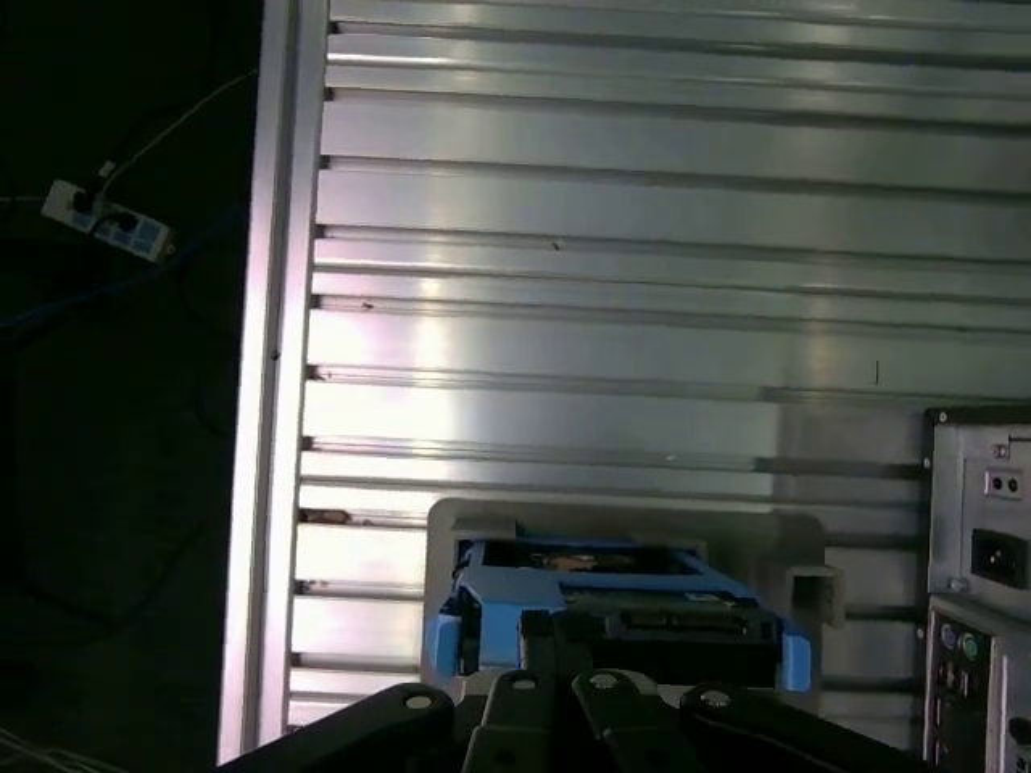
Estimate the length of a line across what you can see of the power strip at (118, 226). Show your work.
Physical span: about 24.4 cm
Opposite edges: (48, 196), (171, 249)
Span in pixels = sqrt((171 - 48)^2 + (249 - 196)^2) = 134 px
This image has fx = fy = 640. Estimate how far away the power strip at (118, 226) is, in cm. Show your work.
Distance from the camera = focal length * physical span / span in pixels = 640 * 24.4 / 134 = 116.5 cm
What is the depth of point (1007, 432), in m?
0.314
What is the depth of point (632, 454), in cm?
35.7
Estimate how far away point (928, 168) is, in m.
0.363
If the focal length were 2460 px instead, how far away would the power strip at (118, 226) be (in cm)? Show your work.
Distance from the camera = focal length * physical span / span in pixels = 2460 * 24.4 / 134 = 447.9 cm
